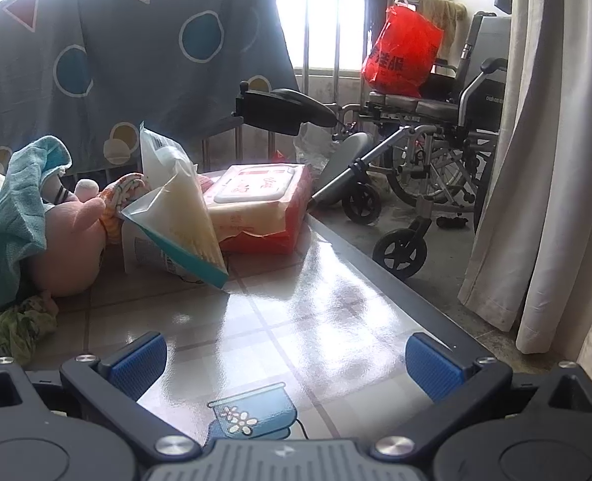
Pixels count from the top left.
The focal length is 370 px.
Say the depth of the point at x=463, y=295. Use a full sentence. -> The distance from the camera to the point at x=463, y=295 is 3.3 feet.
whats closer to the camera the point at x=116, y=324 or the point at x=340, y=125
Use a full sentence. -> Comparing the point at x=116, y=324 and the point at x=340, y=125, the smaller distance from the camera belongs to the point at x=116, y=324.
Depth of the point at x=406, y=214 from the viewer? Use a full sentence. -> As far as I can tell, the point at x=406, y=214 is 5.1 feet from the camera.
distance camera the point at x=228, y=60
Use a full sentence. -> Looking through the camera, the point at x=228, y=60 is about 4.6 feet away.
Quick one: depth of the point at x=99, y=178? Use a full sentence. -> From the viewpoint of this photo, the point at x=99, y=178 is 4.8 feet away.
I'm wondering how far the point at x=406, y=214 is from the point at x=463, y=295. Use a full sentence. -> Going straight from the point at x=463, y=295 to the point at x=406, y=214 covers 2.0 feet.
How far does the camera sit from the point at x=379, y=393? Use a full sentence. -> The camera is separated from the point at x=379, y=393 by 0.8 feet.
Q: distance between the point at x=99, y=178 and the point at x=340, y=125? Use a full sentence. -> Measured in 3D, the distance from the point at x=99, y=178 to the point at x=340, y=125 is 3.4 feet.
